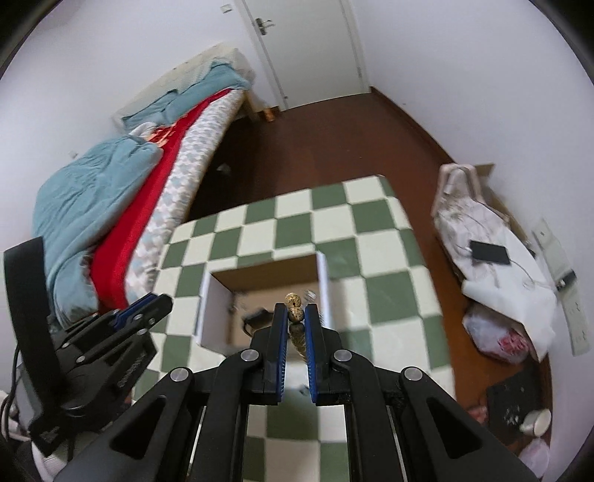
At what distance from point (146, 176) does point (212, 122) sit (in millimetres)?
533

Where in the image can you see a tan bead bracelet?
(295, 313)

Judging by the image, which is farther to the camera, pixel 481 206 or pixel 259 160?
pixel 259 160

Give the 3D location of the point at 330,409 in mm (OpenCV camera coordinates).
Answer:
(46, 206, 245)

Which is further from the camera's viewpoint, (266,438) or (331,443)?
(266,438)

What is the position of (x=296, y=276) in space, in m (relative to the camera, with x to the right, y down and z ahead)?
(0.002, 0.038, 0.351)

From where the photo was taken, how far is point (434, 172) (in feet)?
3.291

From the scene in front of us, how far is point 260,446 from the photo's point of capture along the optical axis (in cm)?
23.1

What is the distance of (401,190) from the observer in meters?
0.996

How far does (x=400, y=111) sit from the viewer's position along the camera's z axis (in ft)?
4.421

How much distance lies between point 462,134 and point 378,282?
37.77 inches

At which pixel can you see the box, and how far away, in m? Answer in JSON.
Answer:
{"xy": [215, 315], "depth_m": 0.330}

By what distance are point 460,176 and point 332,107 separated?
160.5 cm

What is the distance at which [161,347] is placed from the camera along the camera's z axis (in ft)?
1.204

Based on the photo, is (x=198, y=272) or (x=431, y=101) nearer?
(x=198, y=272)

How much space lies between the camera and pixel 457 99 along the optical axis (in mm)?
646

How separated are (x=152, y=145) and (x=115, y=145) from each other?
0.231 meters

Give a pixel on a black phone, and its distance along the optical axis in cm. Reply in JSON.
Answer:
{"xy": [489, 252], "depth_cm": 49.5}

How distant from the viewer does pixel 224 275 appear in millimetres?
346

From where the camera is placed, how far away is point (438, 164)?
103.0 cm
